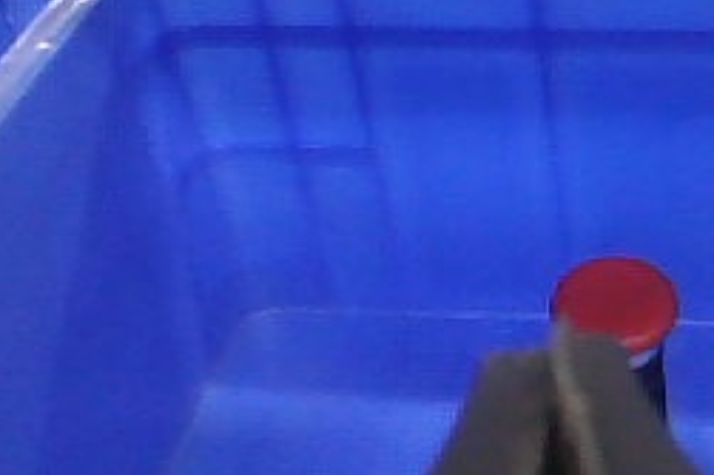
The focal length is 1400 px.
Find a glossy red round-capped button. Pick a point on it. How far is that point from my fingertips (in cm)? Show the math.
Where the fingertips would meet: pixel (562, 451), depth ≈ 11.7 cm
Glossy red round-capped button: pixel (613, 297), depth ≈ 42.6 cm
Forward = object depth - fingertip depth = 42.6 - 11.7 = 30.9 cm
Right of the fingertips ≈ 2.3 cm
Down from the fingertips ≈ 3.8 cm
Distance = sqrt(forward^2 + right^2 + down^2) = sqrt(30.9^2 + 2.3^2 + 3.8^2) = 31.2 cm
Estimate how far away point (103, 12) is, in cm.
44.2
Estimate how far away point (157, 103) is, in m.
0.472
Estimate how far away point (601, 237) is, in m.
0.493
